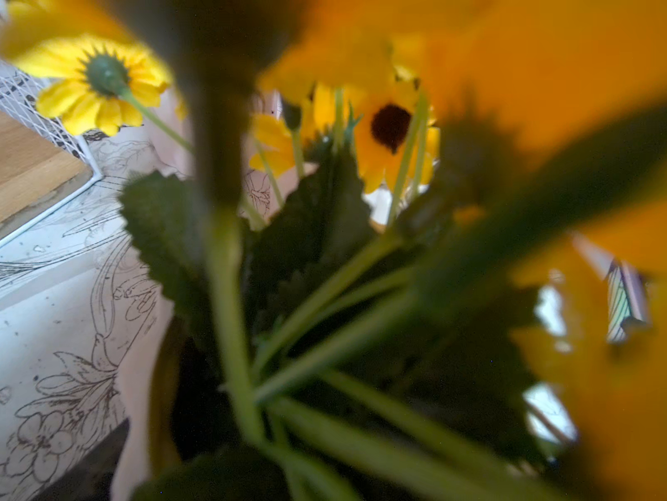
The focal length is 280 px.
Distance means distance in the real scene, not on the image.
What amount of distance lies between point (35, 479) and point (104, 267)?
85 mm

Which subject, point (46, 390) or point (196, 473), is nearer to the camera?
point (196, 473)

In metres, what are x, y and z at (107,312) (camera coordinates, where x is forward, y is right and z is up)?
(0.130, -0.112, -0.029)

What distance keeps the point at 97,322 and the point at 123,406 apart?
1.62 inches

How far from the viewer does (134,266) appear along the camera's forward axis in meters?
0.145

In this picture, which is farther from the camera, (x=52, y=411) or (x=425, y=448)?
(x=52, y=411)

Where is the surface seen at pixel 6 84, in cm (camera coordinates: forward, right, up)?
(19.3, -25.2, 12.0)

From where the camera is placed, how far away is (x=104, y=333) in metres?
0.125

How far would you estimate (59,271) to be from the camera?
0.441ft

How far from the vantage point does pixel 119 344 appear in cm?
12.5

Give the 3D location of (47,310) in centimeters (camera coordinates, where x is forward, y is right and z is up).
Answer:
(12.4, -13.7, -2.7)

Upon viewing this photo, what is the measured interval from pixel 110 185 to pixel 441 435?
211 millimetres

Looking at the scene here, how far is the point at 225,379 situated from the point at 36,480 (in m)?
0.101

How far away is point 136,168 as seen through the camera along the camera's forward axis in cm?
18.0

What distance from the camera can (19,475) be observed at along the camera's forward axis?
9.5cm

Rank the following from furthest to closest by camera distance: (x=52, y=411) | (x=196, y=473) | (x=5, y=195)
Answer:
(x=5, y=195) > (x=52, y=411) > (x=196, y=473)

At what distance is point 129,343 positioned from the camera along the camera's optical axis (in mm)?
126

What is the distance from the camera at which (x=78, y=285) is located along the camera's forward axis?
0.133 m

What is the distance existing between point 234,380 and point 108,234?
0.468ft

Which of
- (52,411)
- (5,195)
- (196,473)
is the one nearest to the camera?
(196,473)

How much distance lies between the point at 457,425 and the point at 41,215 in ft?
0.714

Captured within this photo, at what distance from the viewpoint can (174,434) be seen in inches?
2.52

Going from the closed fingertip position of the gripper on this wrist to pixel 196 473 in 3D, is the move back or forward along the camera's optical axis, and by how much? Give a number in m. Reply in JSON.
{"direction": "back", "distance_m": 0.045}

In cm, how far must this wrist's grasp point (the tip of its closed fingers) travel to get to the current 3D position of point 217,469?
4.7

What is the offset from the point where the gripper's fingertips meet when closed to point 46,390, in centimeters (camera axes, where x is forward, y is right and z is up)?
(1.3, -11.3, -0.6)

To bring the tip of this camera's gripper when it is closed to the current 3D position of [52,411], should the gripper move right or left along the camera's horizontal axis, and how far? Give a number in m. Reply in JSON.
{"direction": "left", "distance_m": 0.107}

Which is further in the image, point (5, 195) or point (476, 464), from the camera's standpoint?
point (5, 195)
